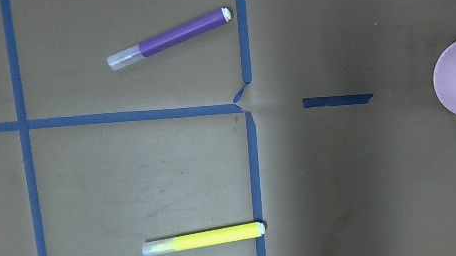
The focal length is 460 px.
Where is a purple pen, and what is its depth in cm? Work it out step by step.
Position in the image: (220, 16)
Opposite edges: (108, 64), (230, 12)
Span in pixels = sqrt((230 - 108)**2 + (64 - 12)**2) = 133 px
Actual span ~ 13.7 cm
Depth = focal length * actual span / span in pixels = 460 * 13.7 / 133 = 47.4 cm
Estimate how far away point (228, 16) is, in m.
0.466
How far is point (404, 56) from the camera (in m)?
0.478
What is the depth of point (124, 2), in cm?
47.0
